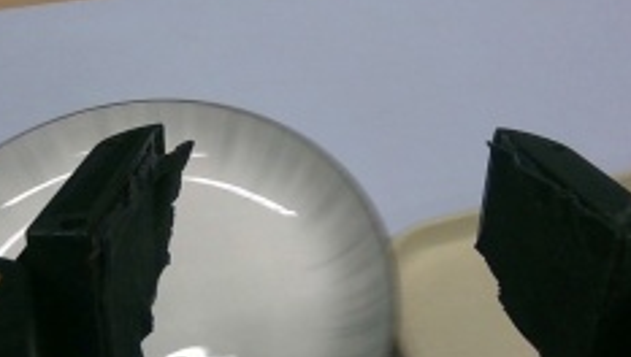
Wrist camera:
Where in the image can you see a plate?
(242, 285)
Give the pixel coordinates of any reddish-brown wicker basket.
can't see any reddish-brown wicker basket
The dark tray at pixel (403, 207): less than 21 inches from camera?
not in view
